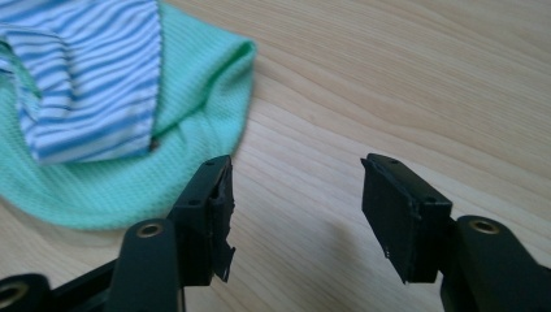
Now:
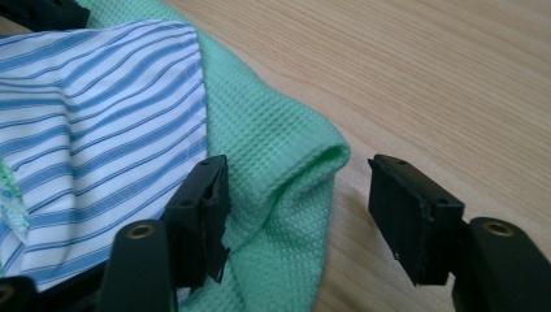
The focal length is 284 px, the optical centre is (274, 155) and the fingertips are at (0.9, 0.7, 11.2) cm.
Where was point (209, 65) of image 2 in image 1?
[167, 12]
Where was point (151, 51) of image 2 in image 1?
[121, 5]
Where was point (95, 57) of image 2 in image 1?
[81, 11]
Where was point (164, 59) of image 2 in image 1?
[131, 10]
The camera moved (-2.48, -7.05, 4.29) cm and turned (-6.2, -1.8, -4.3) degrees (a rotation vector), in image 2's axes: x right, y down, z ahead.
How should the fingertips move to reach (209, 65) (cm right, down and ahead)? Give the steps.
Same point in image 1: (167, 12)
Lens distortion: small
With the camera's turn undone = (167, 12) rotated by (6.2, 1.8, 4.3) degrees = (183, -35)
Parallax in y = -35 - 65 = -100 px
Pixels from centre = -35 - 155 = -190 px
Depth = (focal length * move down - pixels from centre * move ahead) / parallax = (284 * (-7.05) - (-190) * 4.29) / (-100) = (-2002.2 - (-815.1)) / (-100) = -1187.1 / (-100) = 11.9 cm
Right of the camera = (x - centre x) * depth / focal length = (209 - 274) * 11.9 / 284 = -2.7 cm
Down from the camera = (y - centre y) * depth / focal length = (65 - 155) * 11.9 / 284 = -3.8 cm
From the fingertips = (right, down, depth) - fingertips = (-2.7, -3.8, 11.9) - (0.9, 0.7, 11.2) = (-3.6, -4.5, 0.7) cm
If I closed now, would that point be between the fingertips? no
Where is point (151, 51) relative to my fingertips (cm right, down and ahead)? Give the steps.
Same point in image 1: (121, 5)
Lens distortion: small
With the camera's turn undone = (121, 5) rotated by (6.2, 1.8, 4.3) degrees = (136, -46)
Parallax in y = -46 - 51 = -97 px
Pixels from centre = -46 - 155 = -201 px
Depth = (focal length * move down - pixels from centre * move ahead) / parallax = (284 * (-7.05) - (-201) * 4.29) / (-97) = (-2002.2 - (-862.29)) / (-97) = -1139.91 / (-97) = 11.8 cm
Right of the camera = (x - centre x) * depth / focal length = (151 - 274) * 11.8 / 284 = -5.1 cm
Down from the camera = (y - centre y) * depth / focal length = (51 - 155) * 11.8 / 284 = -4.3 cm
From the fingertips = (right, down, depth) - fingertips = (-5.1, -4.3, 11.8) - (0.9, 0.7, 11.2) = (-6.0, -5.0, 0.6) cm
If I closed now, would that point be between the fingertips? no
